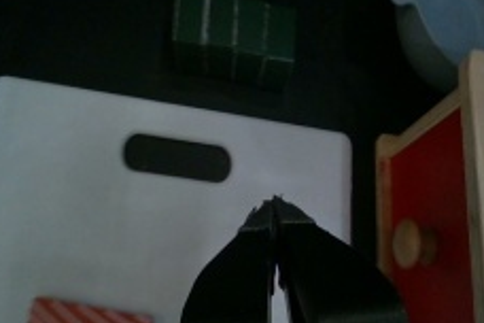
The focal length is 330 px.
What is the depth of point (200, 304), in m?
0.077
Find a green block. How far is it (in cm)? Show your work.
Pixel: (189, 47)
Endpoints: (173, 28), (202, 28)
Size in the image = 202 - 173 = 29 px
Physical size ≈ 2.0 cm
Distance from the camera = focal length · physical size / size in the image = 330 · 2.0 / 29 = 22.8 cm
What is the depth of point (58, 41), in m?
0.247
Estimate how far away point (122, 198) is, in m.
0.231
